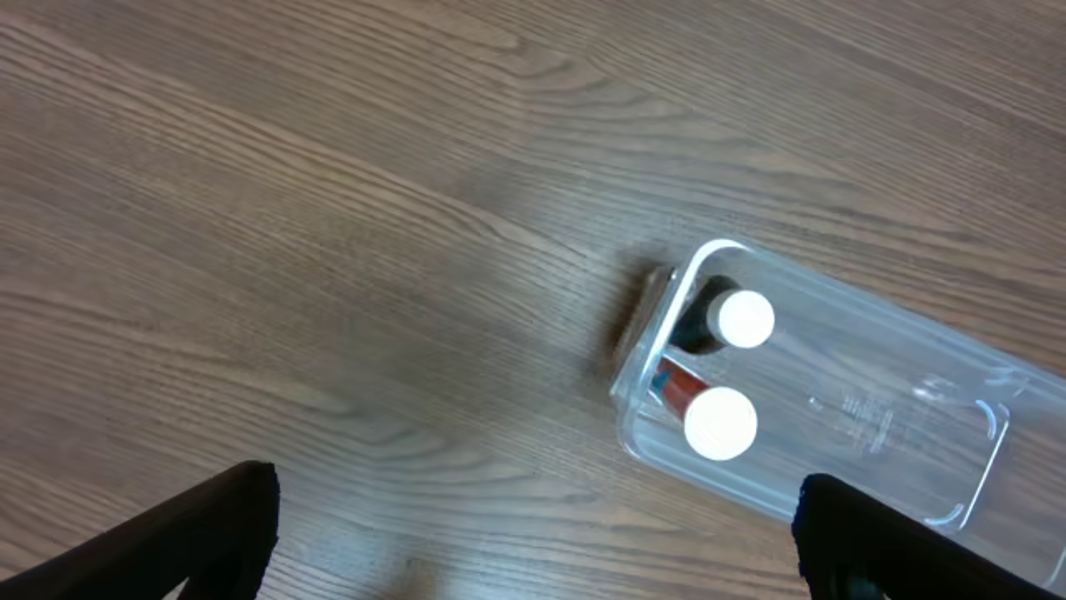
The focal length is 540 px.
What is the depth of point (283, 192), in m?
0.374
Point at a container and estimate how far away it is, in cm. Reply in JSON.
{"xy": [901, 409], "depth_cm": 40.7}
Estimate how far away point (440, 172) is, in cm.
38.0
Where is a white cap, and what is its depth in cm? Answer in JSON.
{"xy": [720, 415], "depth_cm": 25.3}
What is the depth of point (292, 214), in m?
0.375
